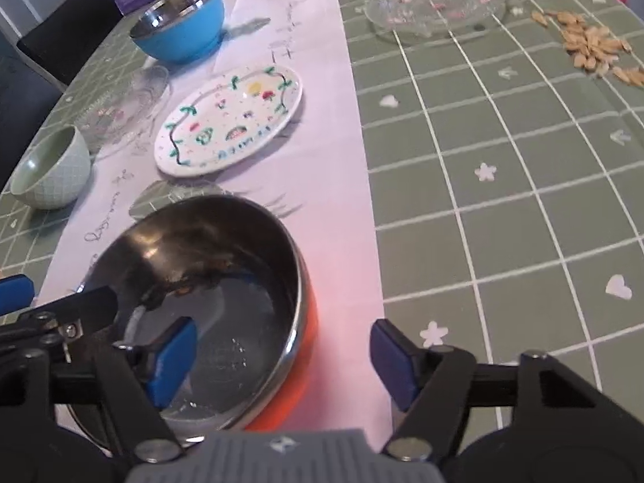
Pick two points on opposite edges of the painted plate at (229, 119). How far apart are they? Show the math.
True size ≈ 14.4 cm
Edge pixels: (155, 157), (300, 82)
Size in the image = √((300 - 155)² + (157 - 82)²) = 163 px
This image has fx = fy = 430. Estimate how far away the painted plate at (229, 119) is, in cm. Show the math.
Distance = focal length × true size / size in the image = 430 × 14.4 / 163 = 38.0 cm
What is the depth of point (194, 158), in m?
0.355
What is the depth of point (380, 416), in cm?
18.1
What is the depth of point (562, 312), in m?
0.172
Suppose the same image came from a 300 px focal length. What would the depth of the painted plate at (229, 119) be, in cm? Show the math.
Distance = focal length × true size / size in the image = 300 × 14.4 / 163 = 26.5 cm
